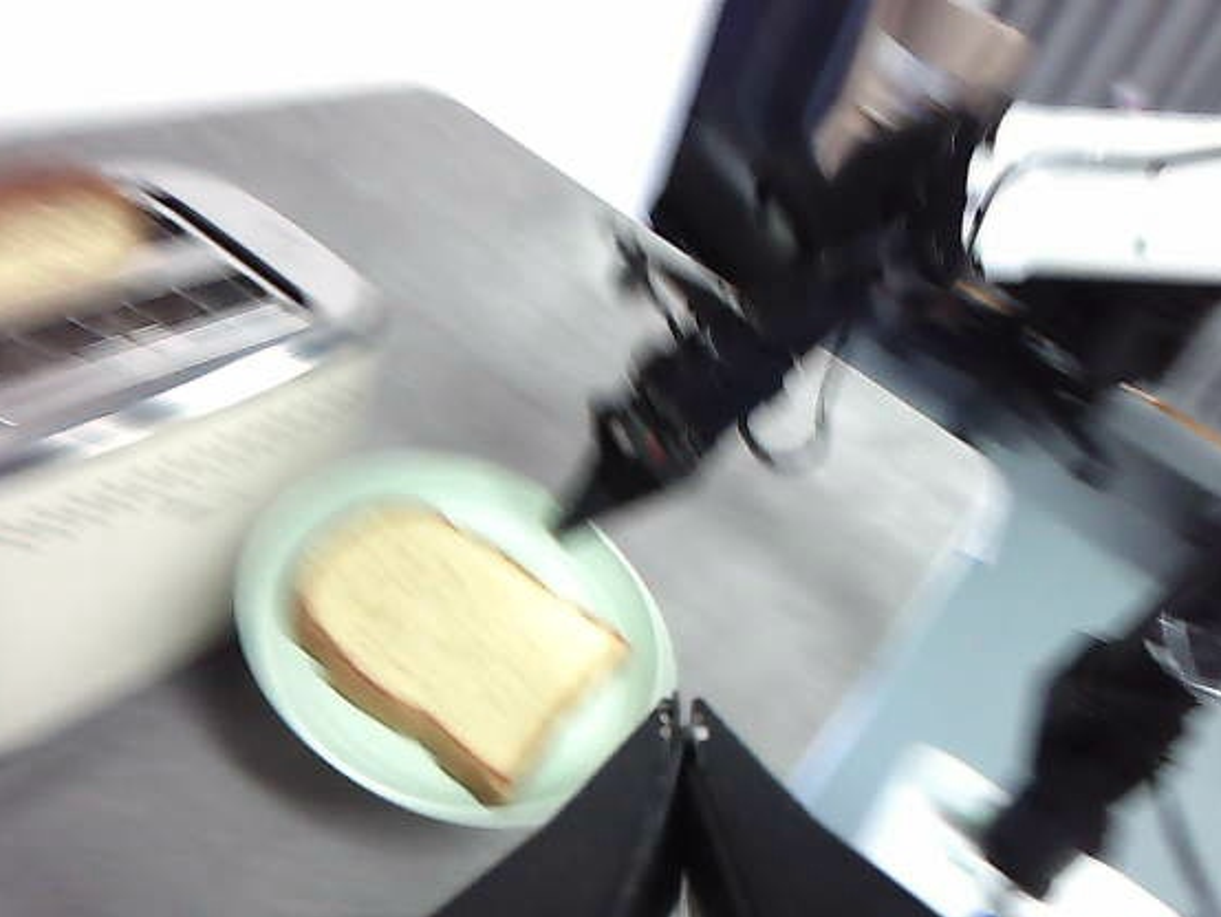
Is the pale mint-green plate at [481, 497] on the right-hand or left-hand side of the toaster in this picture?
Right
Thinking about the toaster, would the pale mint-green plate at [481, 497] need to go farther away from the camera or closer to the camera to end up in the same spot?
Closer
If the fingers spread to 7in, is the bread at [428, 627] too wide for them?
No
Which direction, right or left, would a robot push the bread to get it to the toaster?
Left
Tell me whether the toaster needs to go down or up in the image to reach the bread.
Down
